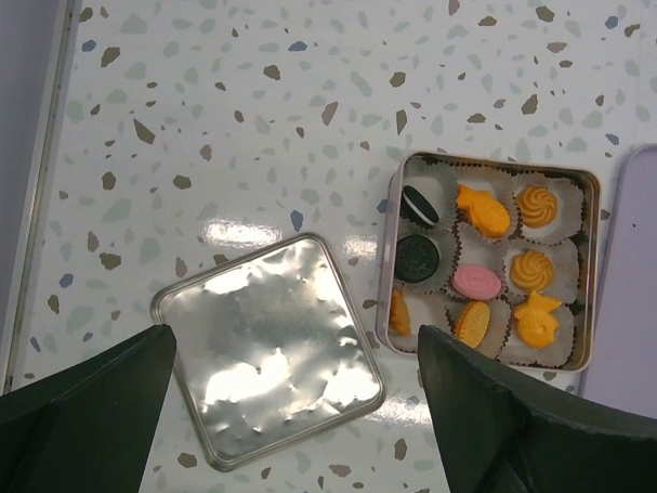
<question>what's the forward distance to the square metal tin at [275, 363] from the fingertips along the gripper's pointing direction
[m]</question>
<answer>0.122 meters</answer>
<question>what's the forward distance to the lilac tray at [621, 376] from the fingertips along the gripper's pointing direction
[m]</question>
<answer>0.108 meters</answer>
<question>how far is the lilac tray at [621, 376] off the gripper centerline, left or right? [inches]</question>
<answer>12.2 inches right</answer>
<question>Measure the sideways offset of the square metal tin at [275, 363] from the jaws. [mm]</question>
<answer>32 millimeters left</answer>
